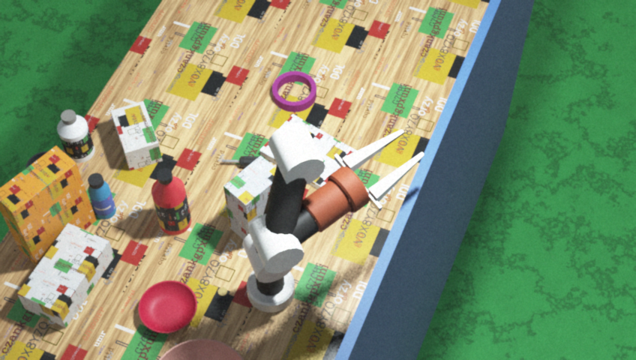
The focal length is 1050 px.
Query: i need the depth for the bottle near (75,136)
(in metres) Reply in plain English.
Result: It's about 2.17 metres away.
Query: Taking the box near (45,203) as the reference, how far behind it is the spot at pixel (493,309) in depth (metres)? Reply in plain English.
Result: That's about 1.06 metres.
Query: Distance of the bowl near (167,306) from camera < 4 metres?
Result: Yep.
